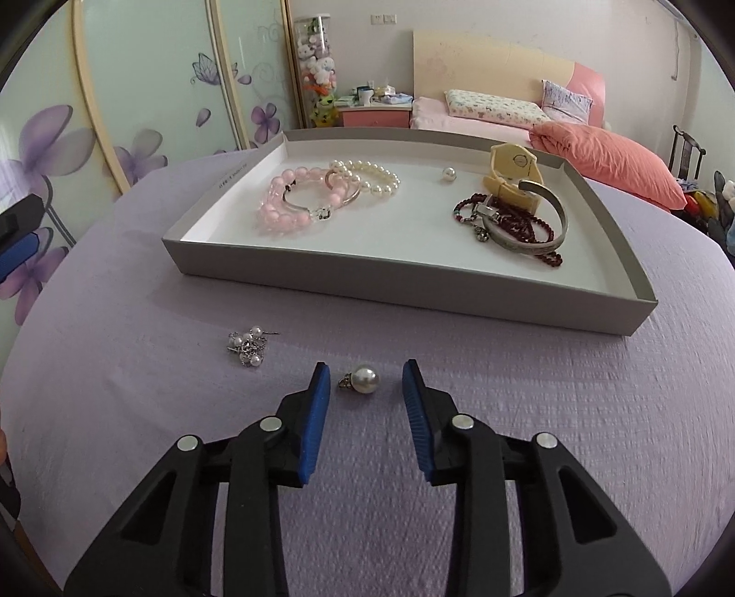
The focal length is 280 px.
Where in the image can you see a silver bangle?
(551, 230)

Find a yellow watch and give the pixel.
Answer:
(510, 177)

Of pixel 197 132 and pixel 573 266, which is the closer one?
pixel 573 266

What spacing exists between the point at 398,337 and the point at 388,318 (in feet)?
0.04

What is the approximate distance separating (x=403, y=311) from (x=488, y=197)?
0.438 feet

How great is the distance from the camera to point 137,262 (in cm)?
20.2

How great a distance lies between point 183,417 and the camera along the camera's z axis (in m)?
0.12

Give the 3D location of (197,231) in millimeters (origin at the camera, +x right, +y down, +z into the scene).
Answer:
(-133, -52, 190)

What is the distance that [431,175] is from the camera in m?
0.24

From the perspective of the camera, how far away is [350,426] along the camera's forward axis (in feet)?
0.37

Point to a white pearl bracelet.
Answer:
(372, 177)

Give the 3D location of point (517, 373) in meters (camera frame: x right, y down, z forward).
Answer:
(0.074, 0.037, 0.122)

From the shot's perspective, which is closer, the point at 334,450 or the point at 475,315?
the point at 334,450

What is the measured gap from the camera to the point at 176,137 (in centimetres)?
84.5

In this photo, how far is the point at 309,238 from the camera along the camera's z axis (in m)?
0.19

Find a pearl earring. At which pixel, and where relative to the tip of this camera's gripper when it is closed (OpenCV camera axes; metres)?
[363,379], offset (-0.002, -0.002, -0.011)

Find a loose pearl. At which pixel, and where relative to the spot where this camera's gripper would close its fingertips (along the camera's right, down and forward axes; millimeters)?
(448, 172), offset (73, -150, 102)

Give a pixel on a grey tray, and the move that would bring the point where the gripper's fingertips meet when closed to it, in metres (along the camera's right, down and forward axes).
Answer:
[404,285], offset (0.017, -0.043, 0.007)

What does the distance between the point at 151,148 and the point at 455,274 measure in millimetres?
1199

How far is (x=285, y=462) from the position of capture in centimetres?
6.3

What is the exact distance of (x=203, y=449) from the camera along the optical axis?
0.06 metres

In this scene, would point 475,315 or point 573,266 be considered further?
point 573,266

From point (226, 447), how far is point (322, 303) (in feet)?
0.33
